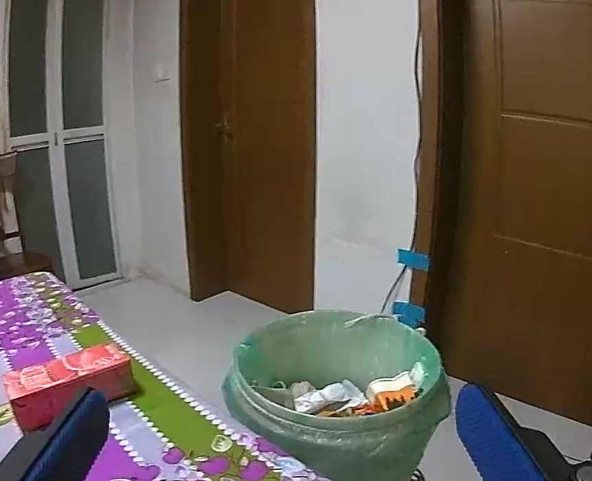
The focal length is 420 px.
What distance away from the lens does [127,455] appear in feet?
0.940

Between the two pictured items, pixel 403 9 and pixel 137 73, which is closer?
pixel 403 9

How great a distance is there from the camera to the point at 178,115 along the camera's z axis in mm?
2137

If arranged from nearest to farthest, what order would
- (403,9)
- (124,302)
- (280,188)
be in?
(403,9) → (280,188) → (124,302)

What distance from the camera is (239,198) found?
7.417 ft

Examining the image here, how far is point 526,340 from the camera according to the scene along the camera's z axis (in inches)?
53.83

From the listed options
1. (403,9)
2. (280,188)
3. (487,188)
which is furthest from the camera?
(280,188)

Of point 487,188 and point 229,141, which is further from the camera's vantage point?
point 229,141

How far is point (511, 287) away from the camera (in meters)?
1.380

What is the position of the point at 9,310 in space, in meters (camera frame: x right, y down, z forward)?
(-0.449, 0.102, 0.545)

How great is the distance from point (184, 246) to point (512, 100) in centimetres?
182.7

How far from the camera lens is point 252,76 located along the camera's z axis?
79.70 inches

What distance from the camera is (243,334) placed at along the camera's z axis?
78.68 inches

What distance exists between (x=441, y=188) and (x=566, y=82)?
1.933 ft

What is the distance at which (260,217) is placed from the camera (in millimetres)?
2197

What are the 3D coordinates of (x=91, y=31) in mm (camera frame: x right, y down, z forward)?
(-1244, -1324, 2175)

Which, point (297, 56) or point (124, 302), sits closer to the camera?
point (297, 56)

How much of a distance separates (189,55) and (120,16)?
74.5 centimetres

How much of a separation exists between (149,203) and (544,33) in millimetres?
2287

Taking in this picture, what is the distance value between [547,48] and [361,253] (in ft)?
3.345

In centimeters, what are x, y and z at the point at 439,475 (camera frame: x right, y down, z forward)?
(44.6, 70.5, 109.1)

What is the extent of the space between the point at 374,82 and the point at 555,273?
35.84 inches

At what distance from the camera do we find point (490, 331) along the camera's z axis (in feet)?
4.787
